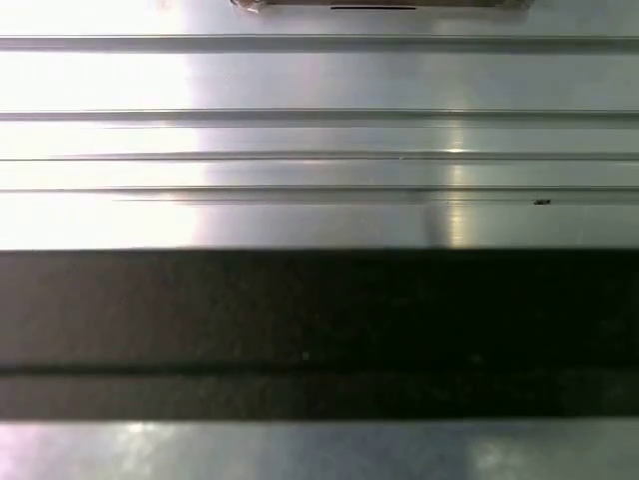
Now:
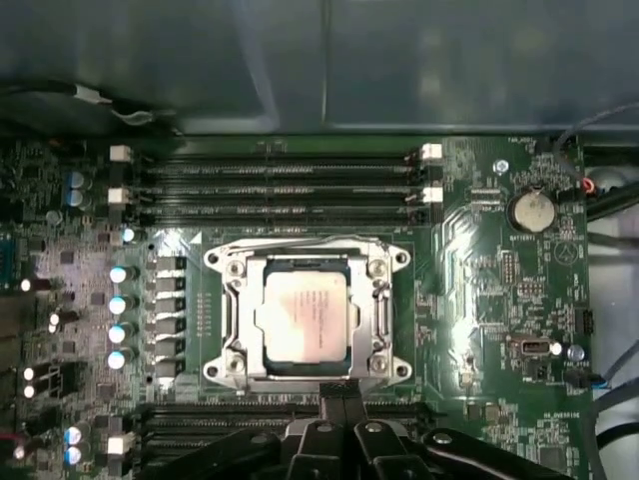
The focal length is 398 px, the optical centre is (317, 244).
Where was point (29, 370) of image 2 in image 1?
out of view
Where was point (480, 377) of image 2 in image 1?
out of view
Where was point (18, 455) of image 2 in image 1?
out of view
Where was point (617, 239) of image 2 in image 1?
out of view
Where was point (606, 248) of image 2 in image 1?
out of view
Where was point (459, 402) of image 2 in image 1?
out of view
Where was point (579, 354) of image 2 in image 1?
out of view
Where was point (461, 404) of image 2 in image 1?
out of view
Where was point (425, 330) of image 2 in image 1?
out of view
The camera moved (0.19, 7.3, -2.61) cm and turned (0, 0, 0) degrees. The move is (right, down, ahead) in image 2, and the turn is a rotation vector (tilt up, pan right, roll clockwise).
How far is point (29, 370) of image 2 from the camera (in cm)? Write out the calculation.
Match in image 1: out of view, so can't triangulate
Estimated depth: about 18.4 cm
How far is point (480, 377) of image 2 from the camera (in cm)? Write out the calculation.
Match in image 1: out of view, so can't triangulate
Estimated depth: about 19.6 cm
